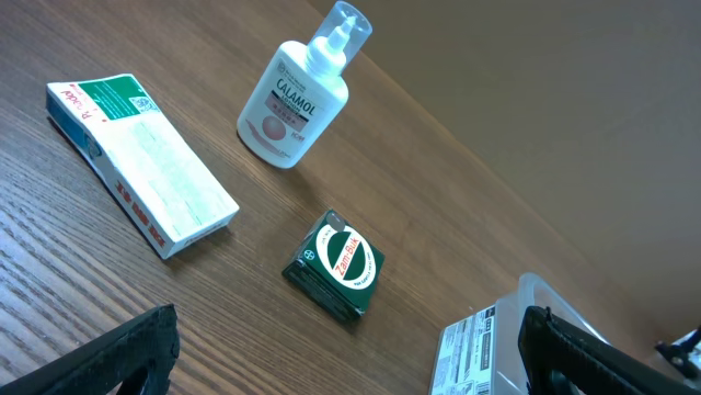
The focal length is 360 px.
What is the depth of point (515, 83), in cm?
54.4
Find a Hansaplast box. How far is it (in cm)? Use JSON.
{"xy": [334, 267], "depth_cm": 25.3}
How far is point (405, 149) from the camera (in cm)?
48.1
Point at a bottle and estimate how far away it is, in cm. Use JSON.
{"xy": [298, 99], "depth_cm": 26.0}
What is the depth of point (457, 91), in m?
0.575
